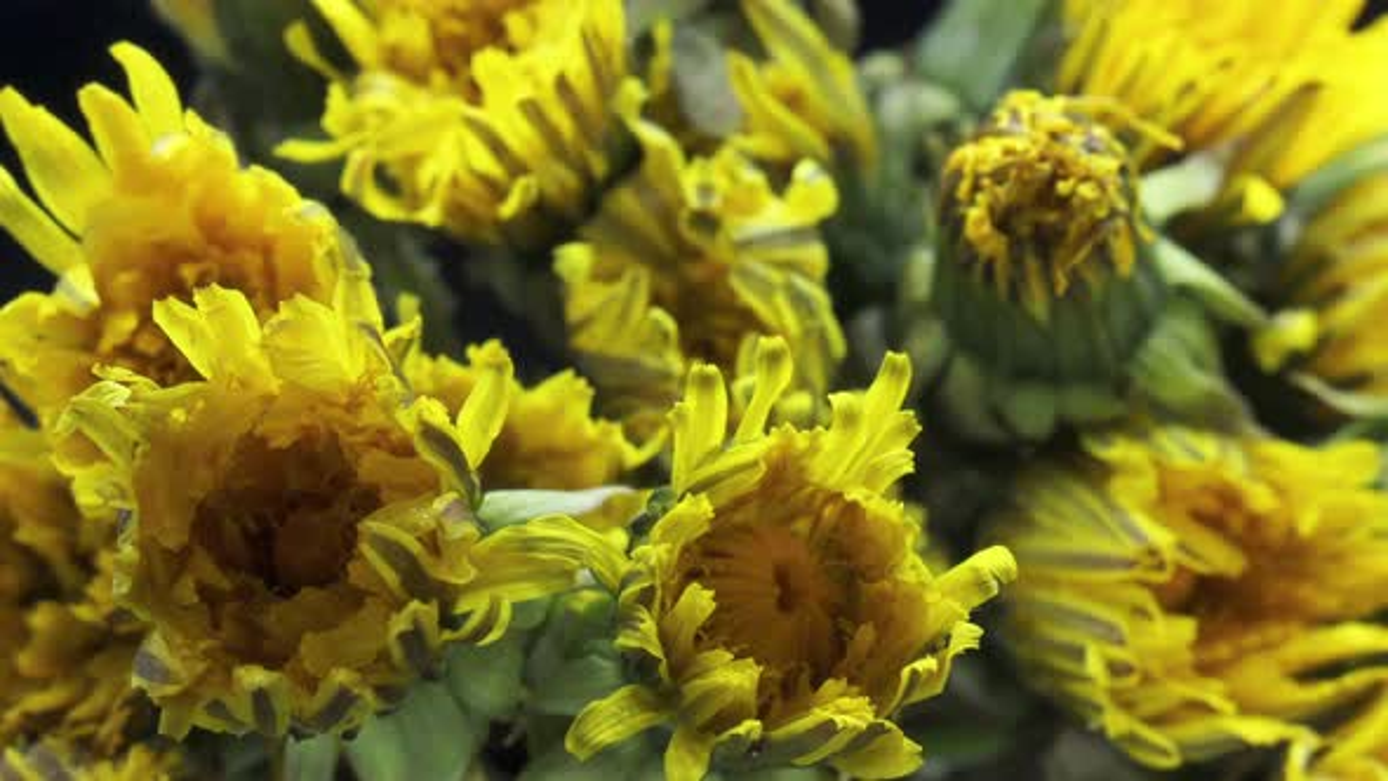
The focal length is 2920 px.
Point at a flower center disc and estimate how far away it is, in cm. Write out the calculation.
Position in the image: (285, 514)
Opposite edges: (203, 546), (365, 485)
Size in the image = sqrt((365 - 203)^2 + (546 - 485)^2) = 173 px
Actual size ≈ 1.0 cm
Distance = focal length * actual size / size in the image = 2920 * 1.0 / 173 = 16.9 cm
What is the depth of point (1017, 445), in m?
0.216
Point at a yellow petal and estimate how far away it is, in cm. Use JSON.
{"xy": [485, 401], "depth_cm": 17.0}
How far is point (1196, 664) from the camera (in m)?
0.206
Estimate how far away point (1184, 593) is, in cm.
20.8
